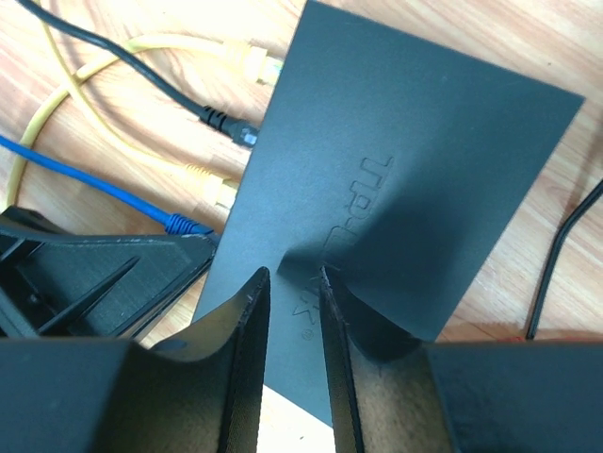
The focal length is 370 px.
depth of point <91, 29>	20.0 centimetres
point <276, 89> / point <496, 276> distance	12.0 centimetres
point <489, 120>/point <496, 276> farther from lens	point <496, 276>
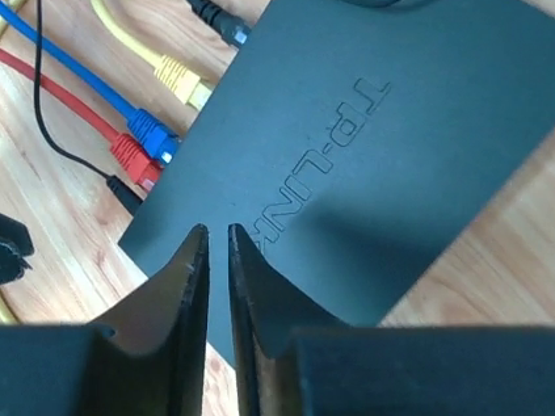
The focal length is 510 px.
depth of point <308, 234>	17.9 centimetres
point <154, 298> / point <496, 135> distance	11.3 centimetres
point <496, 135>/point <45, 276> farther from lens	point <45, 276>
